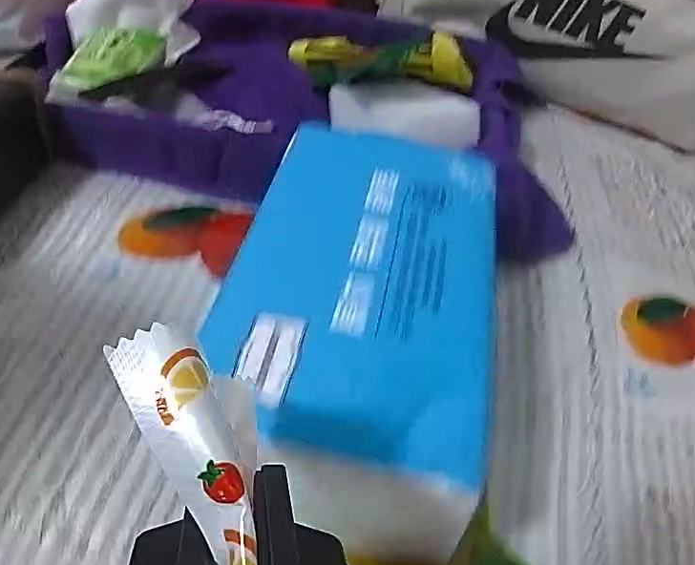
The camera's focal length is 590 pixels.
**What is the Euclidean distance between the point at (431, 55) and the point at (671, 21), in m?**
0.205 m

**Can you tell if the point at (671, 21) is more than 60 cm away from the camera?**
Nope

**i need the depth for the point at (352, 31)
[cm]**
42.3 cm

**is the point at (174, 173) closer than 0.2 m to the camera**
Nope

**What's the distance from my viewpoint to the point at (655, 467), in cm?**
20.5 cm

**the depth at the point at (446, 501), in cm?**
14.1 cm

